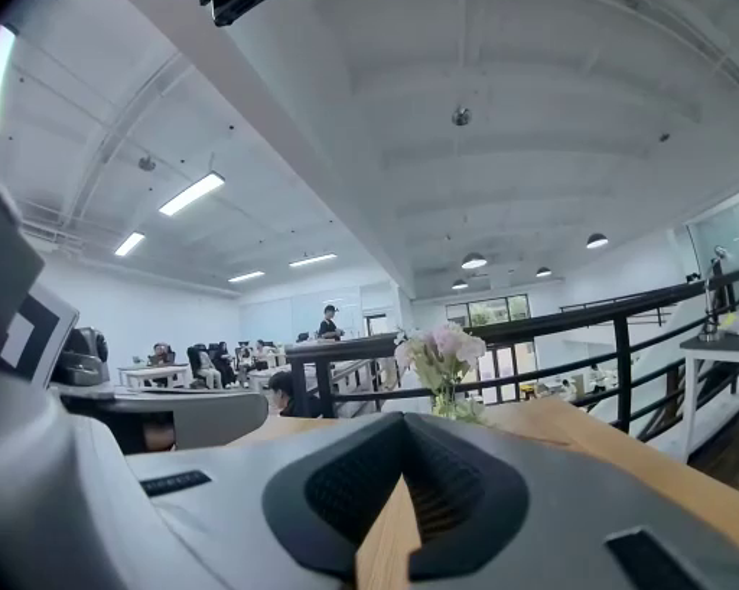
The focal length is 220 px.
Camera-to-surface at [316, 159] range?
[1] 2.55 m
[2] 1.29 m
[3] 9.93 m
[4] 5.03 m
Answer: 2
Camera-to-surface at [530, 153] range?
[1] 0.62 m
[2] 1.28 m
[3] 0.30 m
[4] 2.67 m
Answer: 4
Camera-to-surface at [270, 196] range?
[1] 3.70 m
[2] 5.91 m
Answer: 1
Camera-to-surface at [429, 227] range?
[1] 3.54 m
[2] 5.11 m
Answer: 2
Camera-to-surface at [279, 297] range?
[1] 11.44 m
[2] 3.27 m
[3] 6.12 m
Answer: 3
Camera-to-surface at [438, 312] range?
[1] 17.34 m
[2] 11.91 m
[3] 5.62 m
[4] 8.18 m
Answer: 3
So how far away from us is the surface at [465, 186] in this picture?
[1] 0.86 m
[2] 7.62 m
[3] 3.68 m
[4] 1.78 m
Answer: 3
